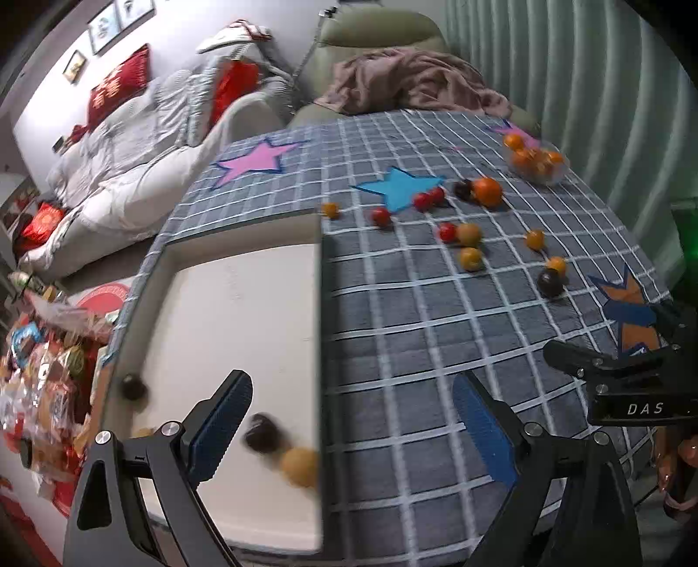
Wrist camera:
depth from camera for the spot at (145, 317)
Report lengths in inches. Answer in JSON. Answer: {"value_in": 8.9}
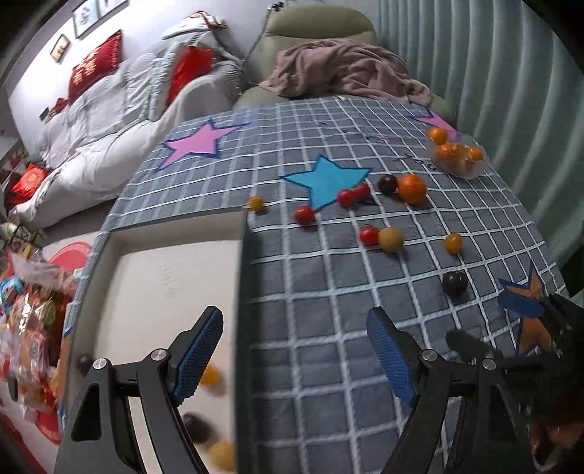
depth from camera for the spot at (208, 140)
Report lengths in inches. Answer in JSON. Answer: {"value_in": 16.4}
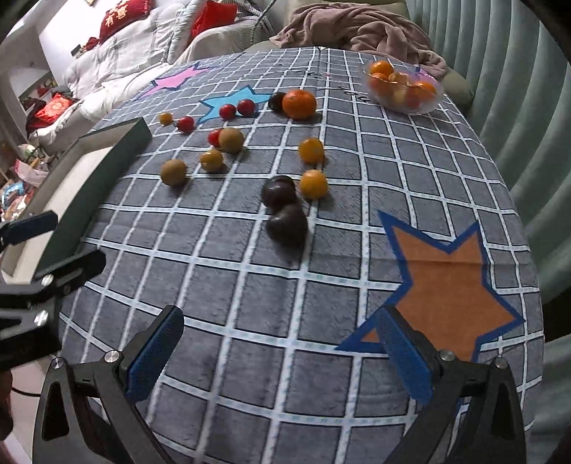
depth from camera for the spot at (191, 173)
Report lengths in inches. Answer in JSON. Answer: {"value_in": 8.1}
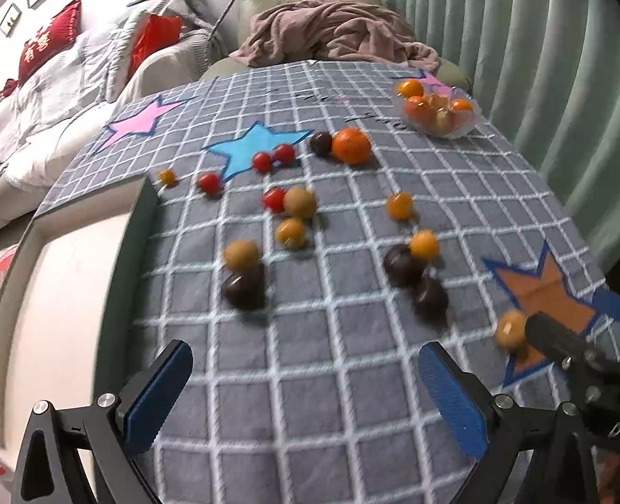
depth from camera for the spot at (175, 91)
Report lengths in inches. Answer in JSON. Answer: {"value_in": 19.1}
